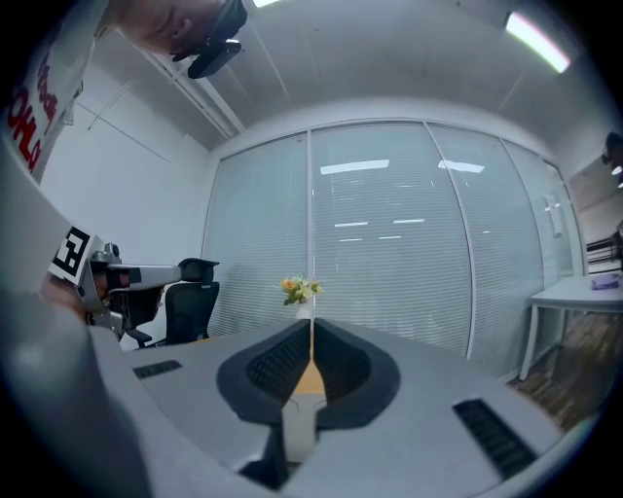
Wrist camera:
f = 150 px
* **closer one (the black office chair at (193,291), pixel (216,164)):** black office chair at (193,291)
* **pixel (265,124) range from camera (centimeters):** 129.5
* **pixel (212,265) depth (centimeters):** 86.4
* **camera depth of pixel (403,226) (centimeters):** 81.6
* **point-to-point distance pixel (375,119)–the black office chair at (193,291) (centimeters):** 186.3
